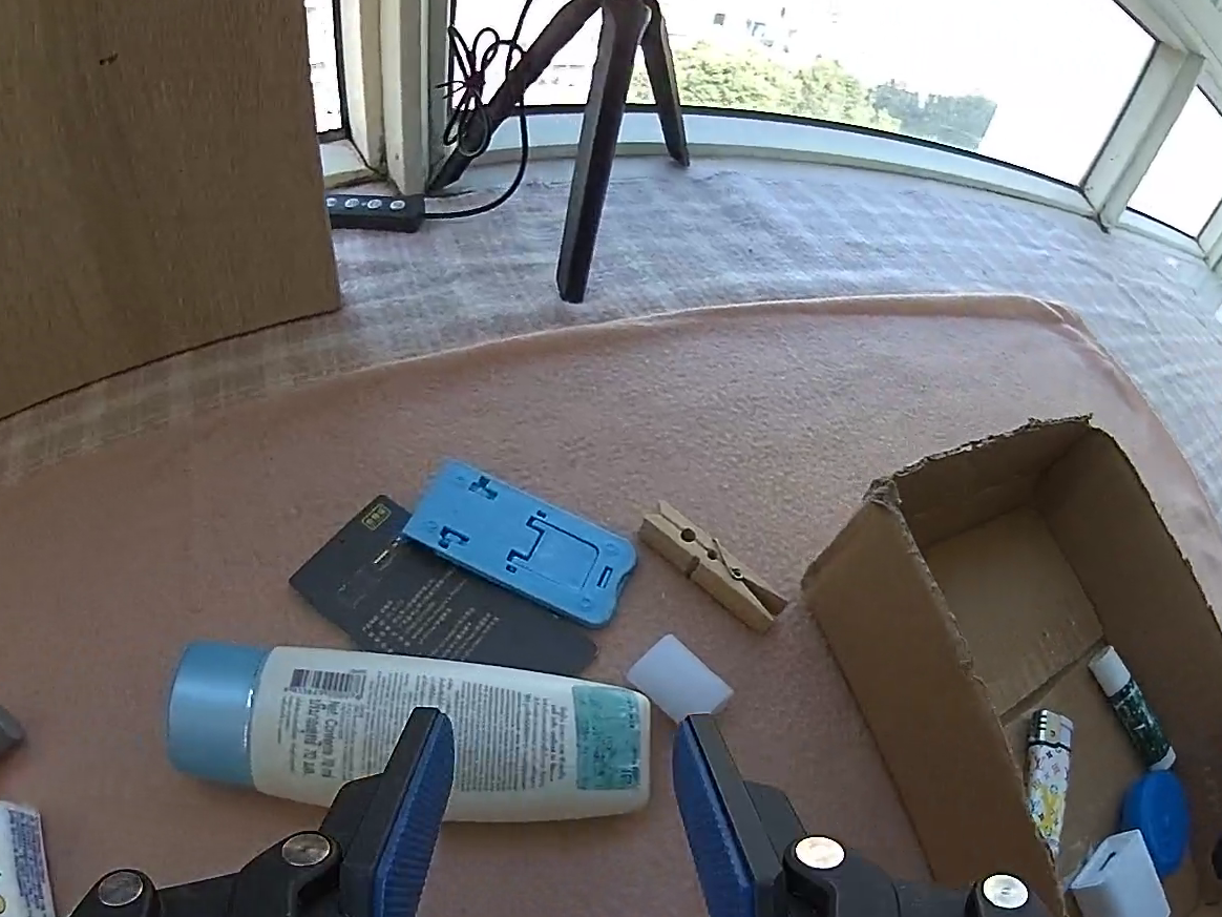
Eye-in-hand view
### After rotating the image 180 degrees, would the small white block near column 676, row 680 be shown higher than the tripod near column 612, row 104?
yes

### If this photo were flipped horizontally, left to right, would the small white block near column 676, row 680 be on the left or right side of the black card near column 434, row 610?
left

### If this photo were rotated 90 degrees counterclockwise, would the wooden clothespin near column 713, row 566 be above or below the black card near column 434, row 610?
above

